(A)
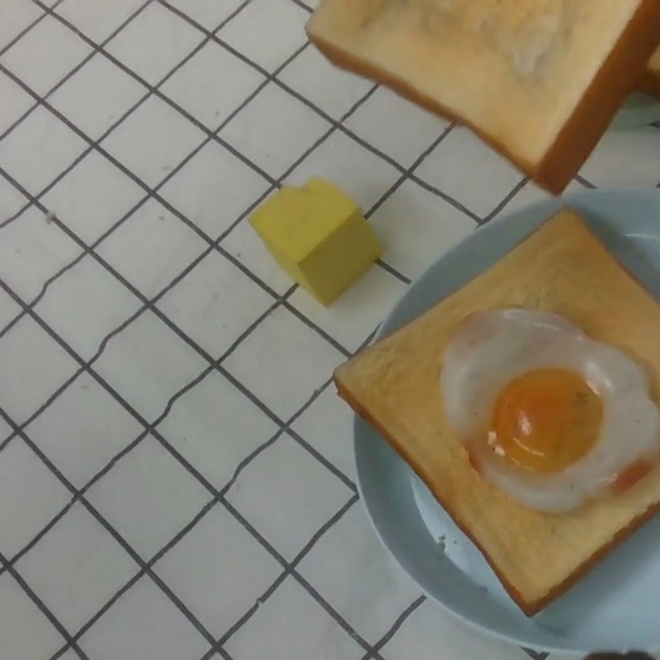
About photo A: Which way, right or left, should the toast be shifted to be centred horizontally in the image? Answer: left
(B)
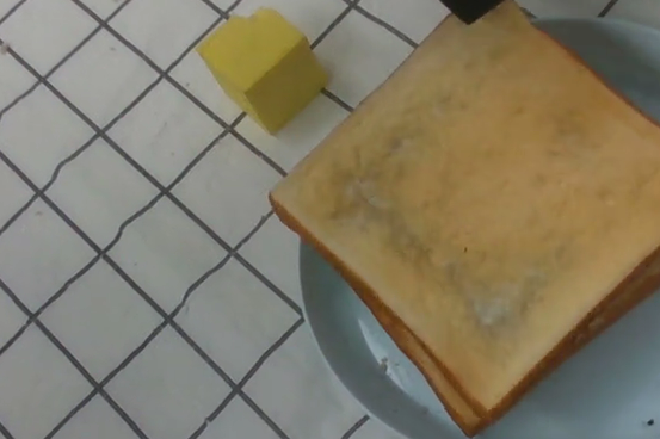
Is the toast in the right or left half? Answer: right
